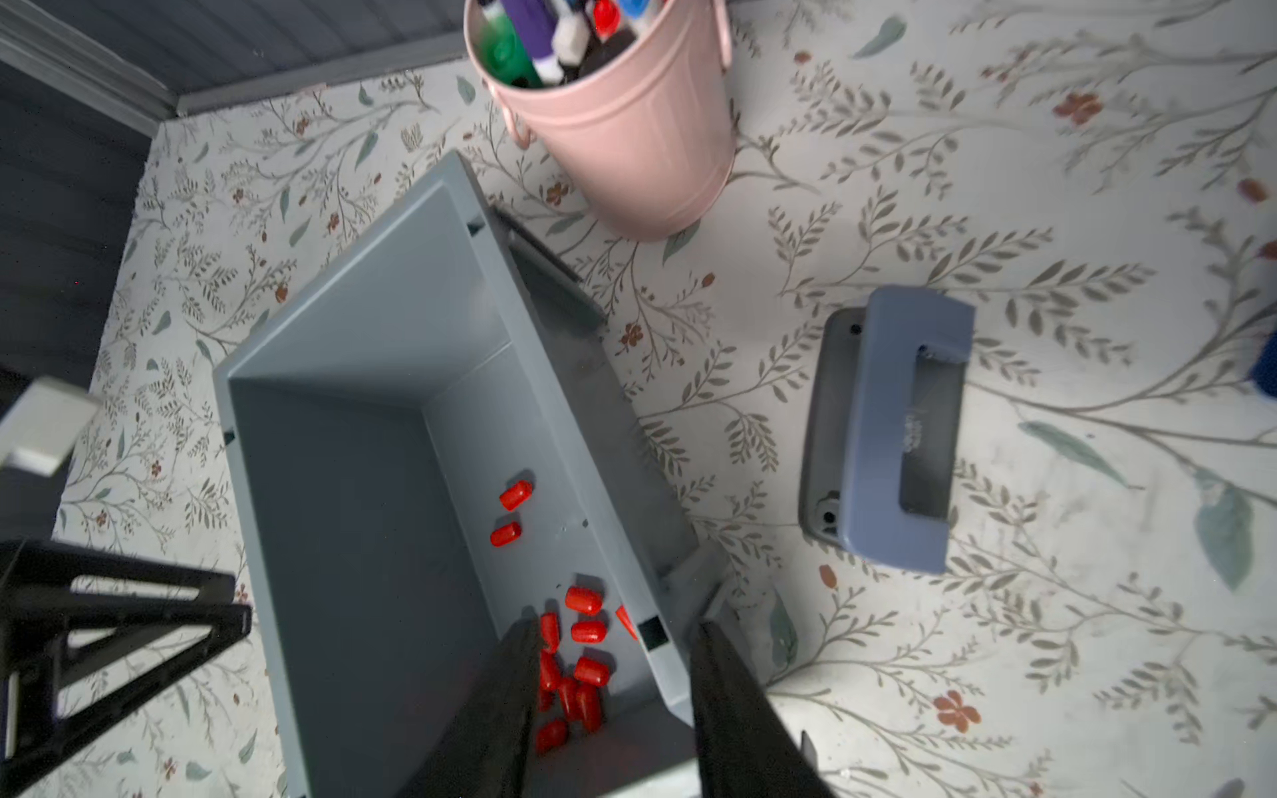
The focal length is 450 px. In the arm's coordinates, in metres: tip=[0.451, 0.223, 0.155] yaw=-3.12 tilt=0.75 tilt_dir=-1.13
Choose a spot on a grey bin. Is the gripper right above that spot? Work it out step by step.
Grey bin: pixel (423, 384)
Going straight down, the gripper lands at: (656, 617)
Error right in the picture ≈ -0.174 m
Error up in the picture ≈ 0.092 m
Picture right, in the arm's axes = (cos(yaw), sin(yaw)) = (cos(-3.12), sin(-3.12)) = (-1.000, -0.022)
Picture up, in the arm's axes = (-sin(yaw), cos(yaw)) = (0.022, -1.000)
Move = error right · picture right + error up · picture up = -0.174 · (-1.000, -0.022) + 0.092 · (0.022, -1.000) = (0.176, -0.088) m
Goal = tip + move = (0.451, 0.223) + (0.176, -0.088) = (0.627, 0.135) m
Distance to move = √(0.176² + (-0.088)²) = 0.197 m
Lined up (within 0.02 m)? 0.197 ≥ 0.02, so no
